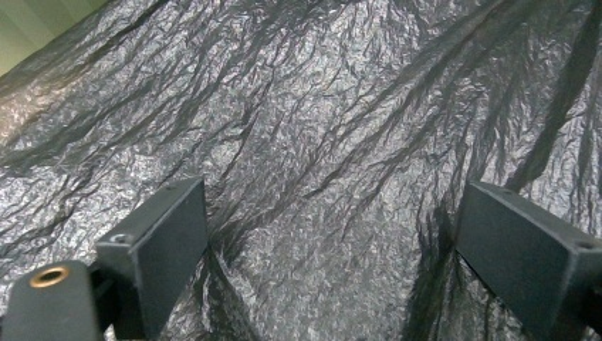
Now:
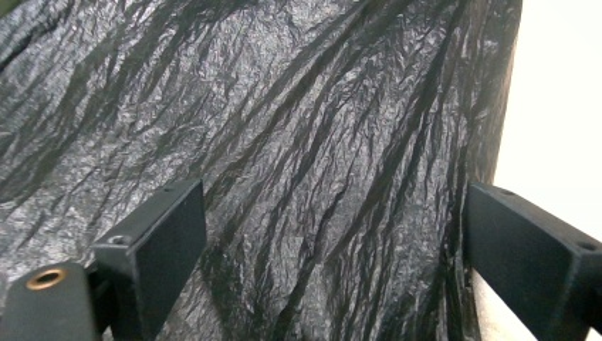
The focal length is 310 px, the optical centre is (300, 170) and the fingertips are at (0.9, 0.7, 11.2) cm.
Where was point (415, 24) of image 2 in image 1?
[539, 35]
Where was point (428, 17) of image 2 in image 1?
[550, 31]
